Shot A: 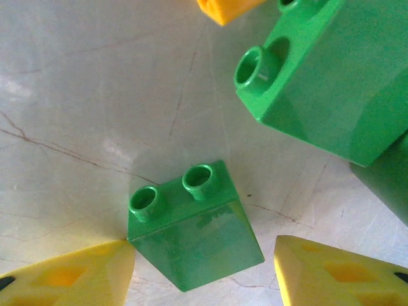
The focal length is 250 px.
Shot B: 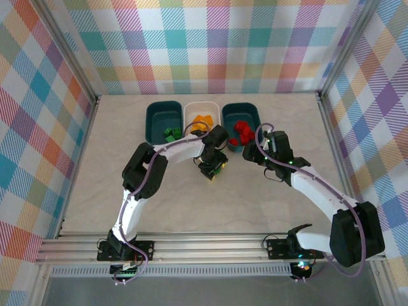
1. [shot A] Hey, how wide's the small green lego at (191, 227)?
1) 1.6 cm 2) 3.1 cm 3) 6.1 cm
2)
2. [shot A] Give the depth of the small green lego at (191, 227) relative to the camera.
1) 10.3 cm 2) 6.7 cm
2)
